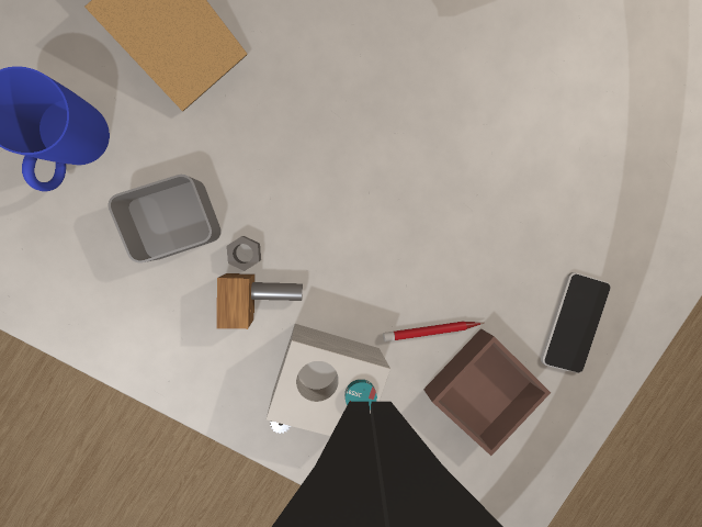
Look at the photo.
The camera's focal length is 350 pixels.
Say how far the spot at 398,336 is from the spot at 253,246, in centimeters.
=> 22.8 cm.
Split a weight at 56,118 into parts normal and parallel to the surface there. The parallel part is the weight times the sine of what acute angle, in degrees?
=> 0°.
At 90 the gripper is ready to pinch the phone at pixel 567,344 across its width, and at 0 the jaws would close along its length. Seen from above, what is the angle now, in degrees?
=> 75°.
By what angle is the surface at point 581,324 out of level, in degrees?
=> 0°.
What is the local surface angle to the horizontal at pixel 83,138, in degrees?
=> 88°.
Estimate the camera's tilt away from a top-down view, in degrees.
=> 8°.
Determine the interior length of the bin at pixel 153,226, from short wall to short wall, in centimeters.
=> 9.4 cm.
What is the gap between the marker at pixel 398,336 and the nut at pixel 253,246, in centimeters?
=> 19.4 cm.
